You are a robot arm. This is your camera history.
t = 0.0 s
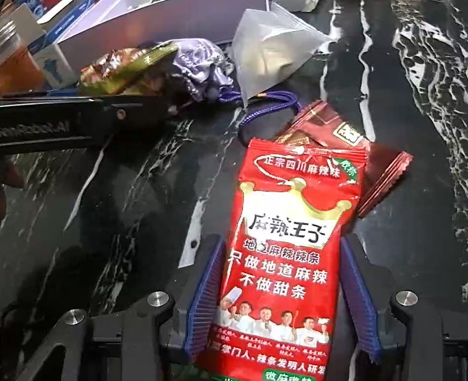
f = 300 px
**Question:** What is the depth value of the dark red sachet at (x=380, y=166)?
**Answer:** Roughly 0.132 m from the viewpoint.

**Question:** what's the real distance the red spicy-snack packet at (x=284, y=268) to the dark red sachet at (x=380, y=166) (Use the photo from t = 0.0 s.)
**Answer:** About 0.070 m apart.

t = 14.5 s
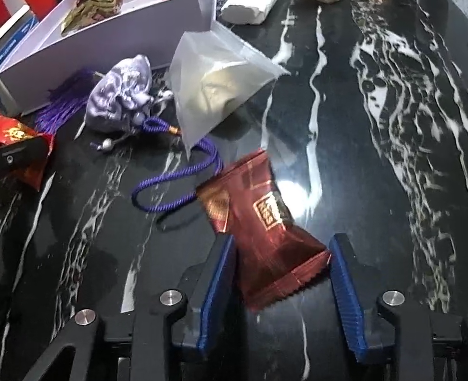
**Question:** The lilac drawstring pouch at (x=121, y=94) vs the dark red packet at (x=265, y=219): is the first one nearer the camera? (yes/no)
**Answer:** no

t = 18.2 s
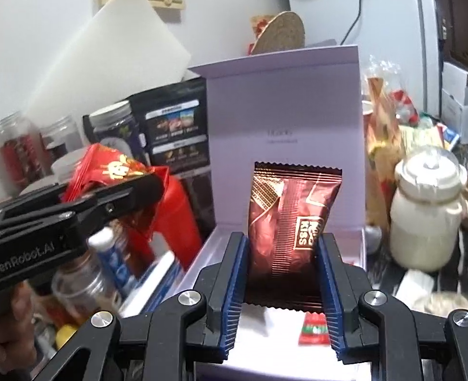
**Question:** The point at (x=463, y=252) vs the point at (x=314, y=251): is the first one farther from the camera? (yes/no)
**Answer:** yes

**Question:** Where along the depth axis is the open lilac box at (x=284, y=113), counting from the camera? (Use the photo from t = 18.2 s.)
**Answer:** Roughly 0.386 m.

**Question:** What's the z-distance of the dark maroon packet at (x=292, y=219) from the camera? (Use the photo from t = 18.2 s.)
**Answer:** 0.119 m or so.

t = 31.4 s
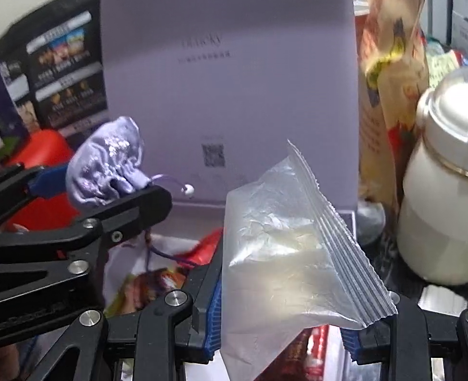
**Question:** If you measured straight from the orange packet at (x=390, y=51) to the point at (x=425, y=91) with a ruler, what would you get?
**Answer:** Somewhere around 0.039 m.

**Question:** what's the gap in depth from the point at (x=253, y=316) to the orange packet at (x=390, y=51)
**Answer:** By about 0.074 m.

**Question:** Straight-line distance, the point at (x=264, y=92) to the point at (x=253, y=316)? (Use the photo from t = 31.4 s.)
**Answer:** Approximately 0.160 m.

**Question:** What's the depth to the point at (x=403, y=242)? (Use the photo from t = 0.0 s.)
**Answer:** 0.118 m or so.

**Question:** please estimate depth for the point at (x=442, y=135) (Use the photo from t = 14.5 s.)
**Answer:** 0.143 m.

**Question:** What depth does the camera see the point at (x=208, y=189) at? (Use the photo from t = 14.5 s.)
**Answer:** 0.152 m.

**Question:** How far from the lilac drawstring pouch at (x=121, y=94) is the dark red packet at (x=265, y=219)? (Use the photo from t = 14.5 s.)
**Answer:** ~0.117 m

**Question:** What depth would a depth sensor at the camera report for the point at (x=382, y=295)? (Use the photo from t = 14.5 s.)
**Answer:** The point at (x=382, y=295) sits about 0.072 m away.

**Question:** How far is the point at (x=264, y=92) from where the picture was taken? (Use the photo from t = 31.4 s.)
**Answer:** Estimated at 0.201 m.

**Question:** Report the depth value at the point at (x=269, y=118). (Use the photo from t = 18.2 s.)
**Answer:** I'd say 0.396 m.

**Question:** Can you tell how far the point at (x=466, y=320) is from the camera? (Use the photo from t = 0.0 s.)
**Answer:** It's about 0.060 m away.

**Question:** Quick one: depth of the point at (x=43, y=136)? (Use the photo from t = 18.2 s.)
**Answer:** Looks like 0.370 m.

